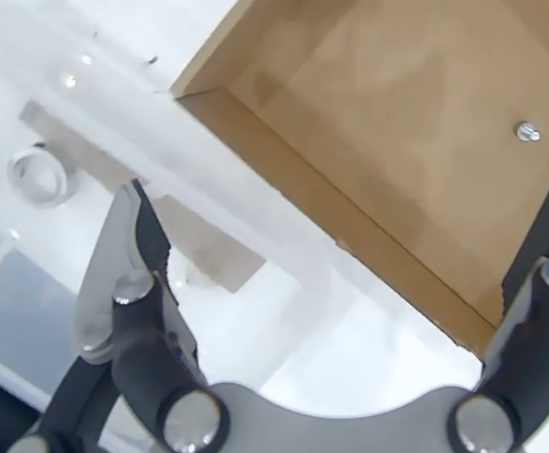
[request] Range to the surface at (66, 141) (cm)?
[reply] 32.1 centimetres or so.
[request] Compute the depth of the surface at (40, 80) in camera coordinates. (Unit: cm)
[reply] Its depth is about 20.5 centimetres.
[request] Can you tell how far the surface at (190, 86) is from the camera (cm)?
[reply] It's about 21.5 centimetres away.
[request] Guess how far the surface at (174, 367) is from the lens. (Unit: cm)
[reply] That's 7.8 centimetres.
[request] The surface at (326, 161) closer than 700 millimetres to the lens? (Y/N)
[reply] Y
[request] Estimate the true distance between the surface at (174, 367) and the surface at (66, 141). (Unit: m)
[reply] Looks like 0.297 metres.
